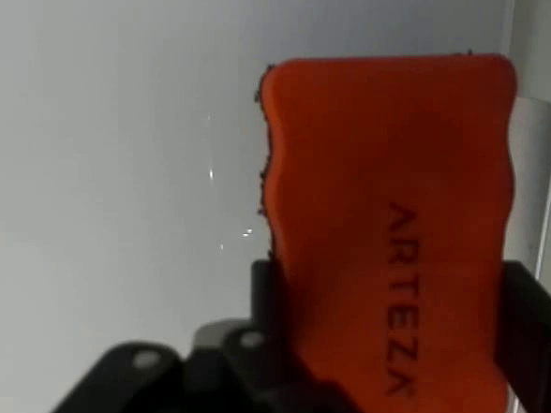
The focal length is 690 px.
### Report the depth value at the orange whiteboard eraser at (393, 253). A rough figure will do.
~16 centimetres

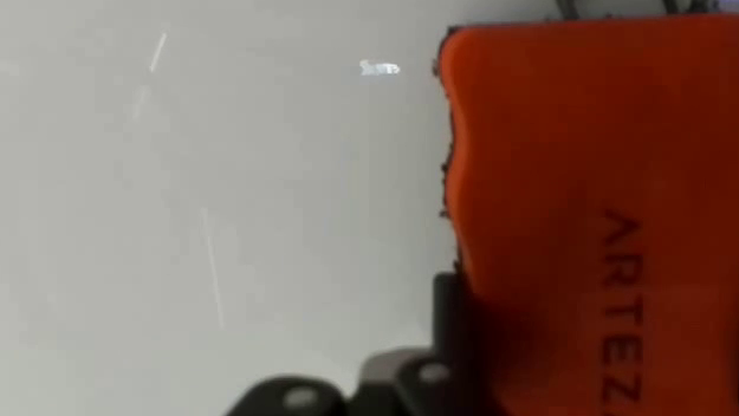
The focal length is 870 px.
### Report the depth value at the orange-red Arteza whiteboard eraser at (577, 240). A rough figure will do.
~14 centimetres

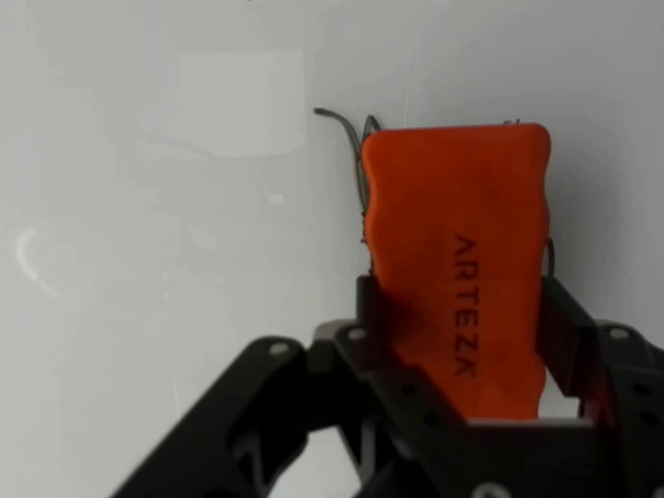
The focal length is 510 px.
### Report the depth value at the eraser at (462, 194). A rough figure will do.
~15 centimetres

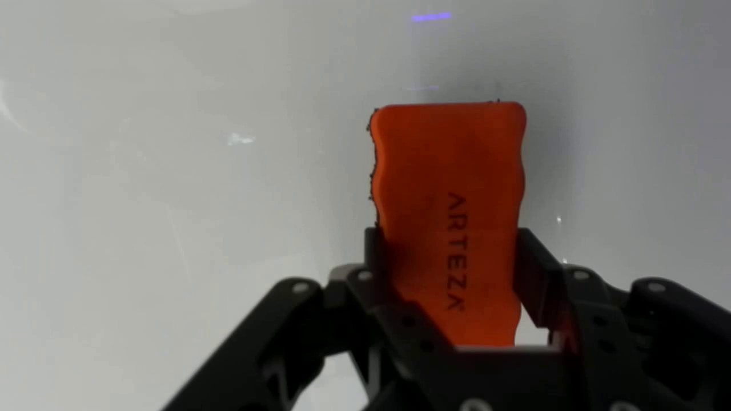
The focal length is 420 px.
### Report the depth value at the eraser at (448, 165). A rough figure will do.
~15 centimetres

